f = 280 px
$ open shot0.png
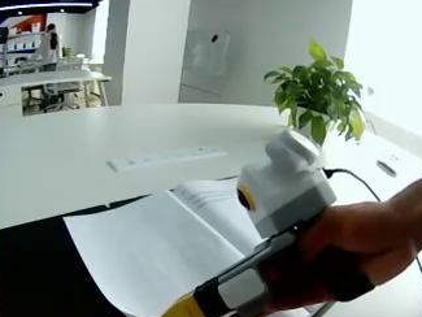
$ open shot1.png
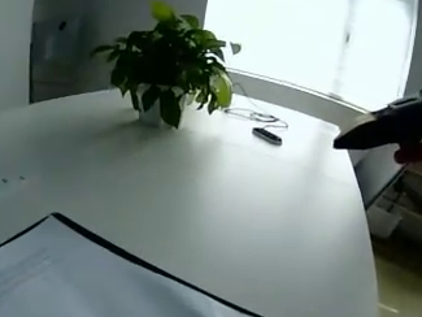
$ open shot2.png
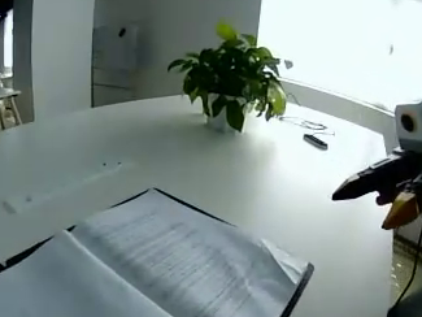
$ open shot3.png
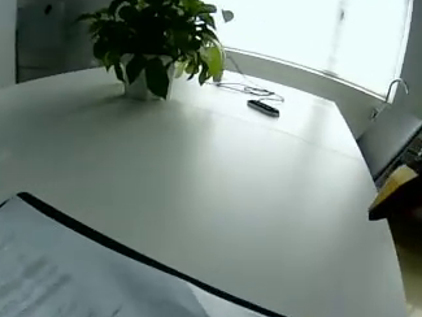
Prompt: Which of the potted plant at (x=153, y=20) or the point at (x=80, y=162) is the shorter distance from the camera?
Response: the point at (x=80, y=162)

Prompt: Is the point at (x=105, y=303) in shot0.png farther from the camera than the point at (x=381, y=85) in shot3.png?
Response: no

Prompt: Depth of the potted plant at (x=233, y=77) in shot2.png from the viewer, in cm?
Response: approx. 83.4 centimeters

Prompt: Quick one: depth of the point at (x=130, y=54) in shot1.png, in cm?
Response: approx. 71.0 centimeters

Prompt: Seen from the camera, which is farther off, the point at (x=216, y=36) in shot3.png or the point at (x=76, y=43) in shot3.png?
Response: the point at (x=76, y=43) in shot3.png

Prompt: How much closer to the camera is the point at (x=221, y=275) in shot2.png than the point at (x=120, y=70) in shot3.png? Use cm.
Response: 31.1 centimeters

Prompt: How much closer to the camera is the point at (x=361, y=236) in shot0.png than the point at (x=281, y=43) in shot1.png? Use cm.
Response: 194.7 centimeters

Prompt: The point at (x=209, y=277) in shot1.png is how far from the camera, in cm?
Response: approx. 28.2 centimeters

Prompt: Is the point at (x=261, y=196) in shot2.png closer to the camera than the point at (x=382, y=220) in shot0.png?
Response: no

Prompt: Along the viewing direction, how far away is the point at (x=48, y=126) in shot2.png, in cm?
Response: approx. 84.3 centimeters

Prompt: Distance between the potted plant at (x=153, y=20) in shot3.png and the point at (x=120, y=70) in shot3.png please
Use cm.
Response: approx. 15.1 centimeters

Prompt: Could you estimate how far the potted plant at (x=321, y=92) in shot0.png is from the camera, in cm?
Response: approx. 87.2 centimeters

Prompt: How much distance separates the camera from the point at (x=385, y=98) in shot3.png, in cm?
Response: approx. 187.8 centimeters

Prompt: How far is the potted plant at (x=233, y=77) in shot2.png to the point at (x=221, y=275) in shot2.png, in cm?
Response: approx. 66.1 centimeters

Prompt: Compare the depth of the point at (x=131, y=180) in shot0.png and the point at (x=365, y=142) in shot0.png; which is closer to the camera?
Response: the point at (x=131, y=180) in shot0.png

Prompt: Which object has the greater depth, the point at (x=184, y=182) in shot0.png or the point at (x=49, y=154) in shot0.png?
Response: the point at (x=49, y=154) in shot0.png

